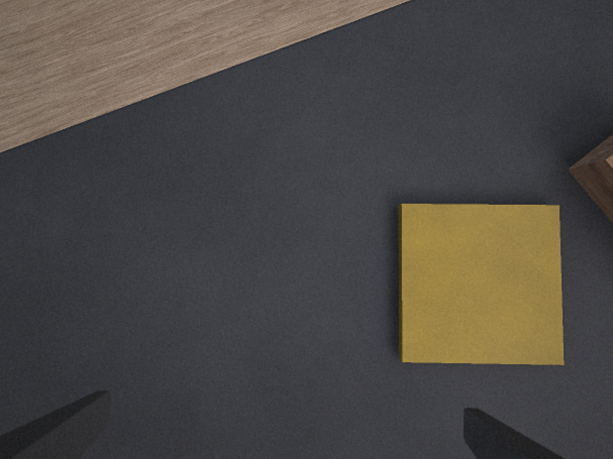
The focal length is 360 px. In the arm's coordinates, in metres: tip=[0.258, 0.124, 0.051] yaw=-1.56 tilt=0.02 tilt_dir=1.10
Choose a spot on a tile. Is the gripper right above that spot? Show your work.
Tile: pixel (480, 283)
Spot straight below the gripper: (293, 345)
Gap right in the picture ~ 0.086 m
Gap up in the picture ~ 0.034 m
Picture right, in the arm's axes = (cos(yaw), sin(yaw)) = (cos(-1.56), sin(-1.56)) = (0.011, -1.000)
Picture up, in the arm's axes = (-sin(yaw), cos(yaw)) = (1.000, 0.011)
Move = gap right * picture right + gap up * picture up = 0.086 * (0.011, -1.000) + 0.034 * (1.000, 0.011) = (0.035, -0.086) m
New position = tip + move = (0.258, 0.124) + (0.035, -0.086) = (0.293, 0.038) m
Distance to move = sqrt(0.035**2 + (-0.086)**2) = 0.093 m
Lined up (within 0.02 m)? 0.093 >= 0.02, so no
